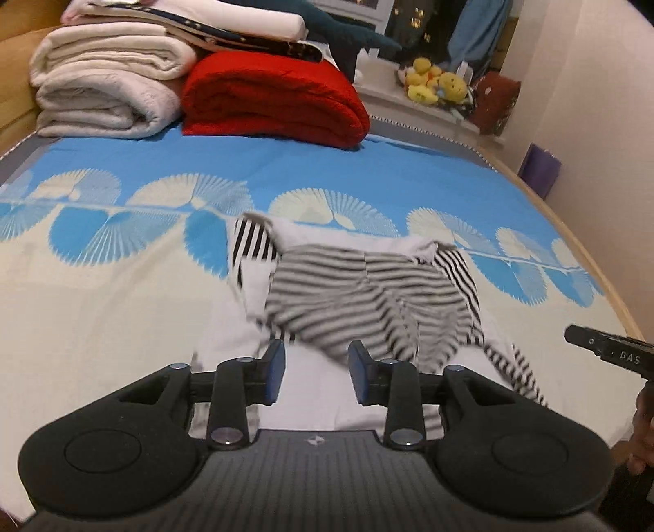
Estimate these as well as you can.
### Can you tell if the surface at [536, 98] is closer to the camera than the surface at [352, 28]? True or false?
False

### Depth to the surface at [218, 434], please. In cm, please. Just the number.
6

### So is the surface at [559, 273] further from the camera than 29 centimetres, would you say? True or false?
True

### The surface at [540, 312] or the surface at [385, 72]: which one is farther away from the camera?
surface at [385, 72]

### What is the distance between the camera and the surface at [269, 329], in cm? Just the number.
38

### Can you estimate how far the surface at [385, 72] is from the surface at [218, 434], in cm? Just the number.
229

